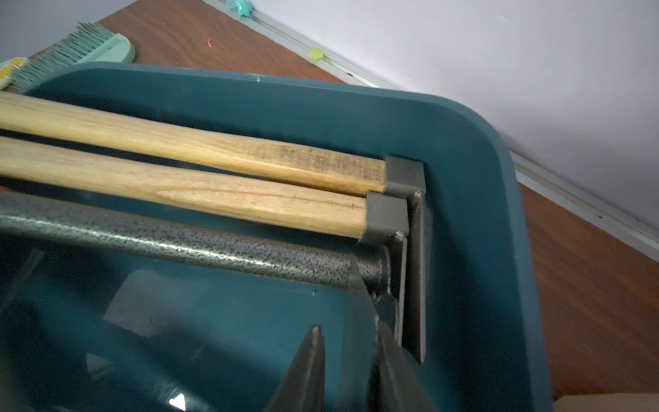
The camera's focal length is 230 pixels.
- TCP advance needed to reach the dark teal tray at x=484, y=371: 0.009 m.
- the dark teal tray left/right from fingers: Right by 0.068 m.
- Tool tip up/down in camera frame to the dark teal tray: Down.
